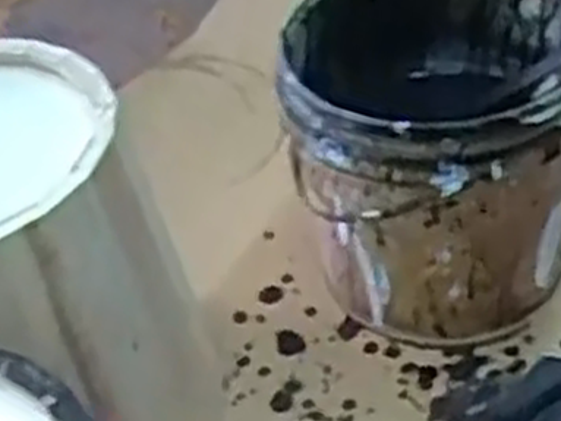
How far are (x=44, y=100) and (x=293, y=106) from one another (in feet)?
0.44

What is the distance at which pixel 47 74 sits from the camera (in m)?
0.58

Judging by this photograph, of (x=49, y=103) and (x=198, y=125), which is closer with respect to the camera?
(x=49, y=103)

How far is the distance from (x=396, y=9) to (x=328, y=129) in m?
0.14

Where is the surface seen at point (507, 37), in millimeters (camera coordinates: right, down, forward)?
(141, -108, 714)

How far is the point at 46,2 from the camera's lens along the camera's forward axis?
1.03 m

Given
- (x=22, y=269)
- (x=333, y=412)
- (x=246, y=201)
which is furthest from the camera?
(x=246, y=201)

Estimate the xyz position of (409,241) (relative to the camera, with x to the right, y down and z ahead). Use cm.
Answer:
(7.1, 1.7, 63.6)

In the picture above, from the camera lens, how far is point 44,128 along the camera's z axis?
0.55 meters

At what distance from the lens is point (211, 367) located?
669mm

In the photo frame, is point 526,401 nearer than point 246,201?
Yes

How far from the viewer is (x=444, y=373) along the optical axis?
2.185 ft

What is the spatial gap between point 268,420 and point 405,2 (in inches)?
10.52

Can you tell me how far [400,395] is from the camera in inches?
25.61

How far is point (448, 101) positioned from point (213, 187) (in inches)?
7.97

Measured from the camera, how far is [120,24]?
3.339 ft

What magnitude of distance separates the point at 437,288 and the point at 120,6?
0.51 metres

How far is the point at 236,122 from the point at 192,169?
6.3 cm

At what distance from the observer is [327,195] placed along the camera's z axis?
653 millimetres

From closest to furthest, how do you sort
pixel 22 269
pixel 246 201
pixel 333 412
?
1. pixel 22 269
2. pixel 333 412
3. pixel 246 201

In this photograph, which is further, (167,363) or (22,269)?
(167,363)

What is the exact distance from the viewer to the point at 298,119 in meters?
0.62

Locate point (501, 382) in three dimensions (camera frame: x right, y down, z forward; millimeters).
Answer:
(123, 95, 646)
